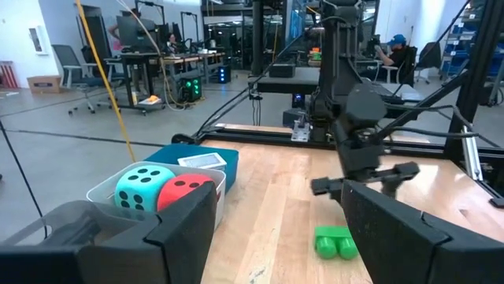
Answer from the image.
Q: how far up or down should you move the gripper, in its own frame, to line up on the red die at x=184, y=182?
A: For the arm to point straight at the red die at x=184, y=182, its up/down shift in the gripper's frame is 5.9 inches down.
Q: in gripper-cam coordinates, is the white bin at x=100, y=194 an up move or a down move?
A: Go down to aim at the white bin at x=100, y=194.
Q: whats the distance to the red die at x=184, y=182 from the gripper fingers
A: Close to 13.6 inches.
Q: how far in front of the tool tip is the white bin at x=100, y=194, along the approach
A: 10.4 inches in the pointing direction.
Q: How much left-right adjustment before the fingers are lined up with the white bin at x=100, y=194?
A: Roughly 10.3 inches left for the white bin at x=100, y=194.
